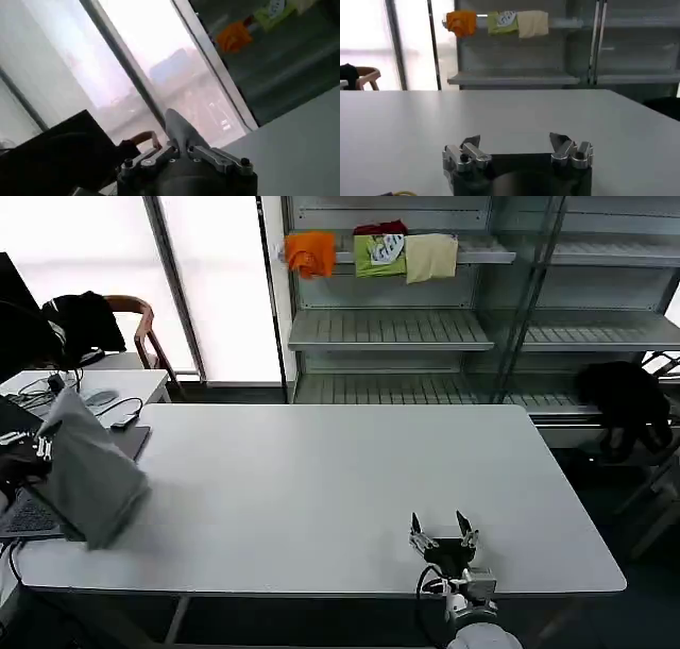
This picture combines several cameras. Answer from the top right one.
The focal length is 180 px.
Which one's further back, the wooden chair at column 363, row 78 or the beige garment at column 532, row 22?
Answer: The wooden chair.
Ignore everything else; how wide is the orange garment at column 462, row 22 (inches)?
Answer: ~7.2 inches.
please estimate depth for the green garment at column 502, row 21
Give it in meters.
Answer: ~1.089 meters.
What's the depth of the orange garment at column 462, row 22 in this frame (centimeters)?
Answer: ~108.0 centimeters.
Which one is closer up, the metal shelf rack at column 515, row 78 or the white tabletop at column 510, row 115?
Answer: The white tabletop.
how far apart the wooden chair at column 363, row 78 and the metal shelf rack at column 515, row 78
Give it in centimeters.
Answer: ~118.4 centimeters.
